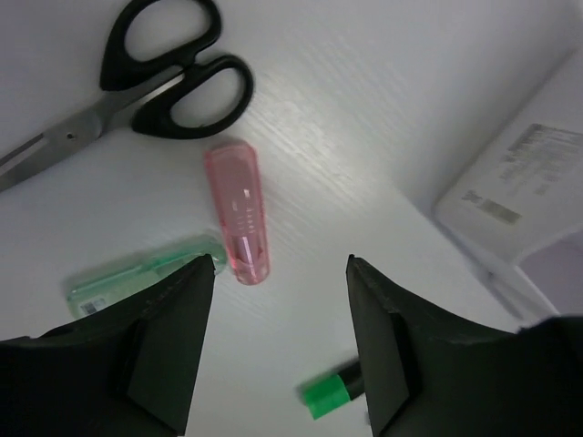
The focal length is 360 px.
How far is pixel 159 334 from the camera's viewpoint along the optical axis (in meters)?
0.091

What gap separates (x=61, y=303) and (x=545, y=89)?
314mm

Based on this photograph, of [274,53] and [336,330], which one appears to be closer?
[274,53]

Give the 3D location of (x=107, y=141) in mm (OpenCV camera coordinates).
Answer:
(-89, -37, 169)

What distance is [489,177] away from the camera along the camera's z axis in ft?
0.713

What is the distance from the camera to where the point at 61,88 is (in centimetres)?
15.5

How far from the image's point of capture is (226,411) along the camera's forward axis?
0.852 feet

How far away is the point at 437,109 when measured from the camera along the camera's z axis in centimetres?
21.5

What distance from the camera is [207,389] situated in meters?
0.246

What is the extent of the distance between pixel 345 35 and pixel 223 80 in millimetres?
67

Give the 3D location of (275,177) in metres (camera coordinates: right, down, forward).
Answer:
(-0.011, -0.023, 0.201)

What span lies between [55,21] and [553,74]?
0.910 feet

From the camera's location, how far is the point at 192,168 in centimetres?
18.5

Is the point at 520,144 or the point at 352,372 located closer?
the point at 520,144

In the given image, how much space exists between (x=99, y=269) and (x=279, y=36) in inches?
6.02

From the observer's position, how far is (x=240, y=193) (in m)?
0.191

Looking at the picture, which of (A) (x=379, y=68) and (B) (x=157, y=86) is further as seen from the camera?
(A) (x=379, y=68)

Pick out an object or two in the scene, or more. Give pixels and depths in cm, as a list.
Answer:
- scissors (137, 90): 15.9 cm
- pink pen (239, 214): 19.4 cm
- green pen (326, 396): 26.7 cm
